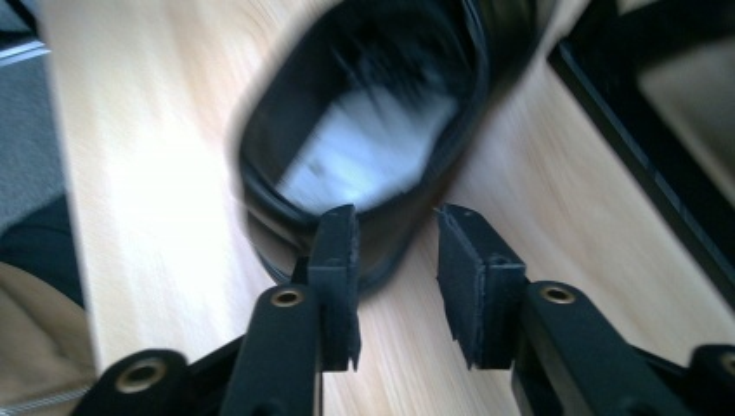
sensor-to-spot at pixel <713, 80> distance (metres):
0.224
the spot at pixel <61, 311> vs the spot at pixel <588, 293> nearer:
spot at pixel <588, 293>
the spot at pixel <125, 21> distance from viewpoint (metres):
0.267
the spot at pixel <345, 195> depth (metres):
0.214
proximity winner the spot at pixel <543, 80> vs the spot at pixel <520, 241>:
spot at pixel <520, 241>
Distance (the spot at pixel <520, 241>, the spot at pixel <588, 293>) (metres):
0.042
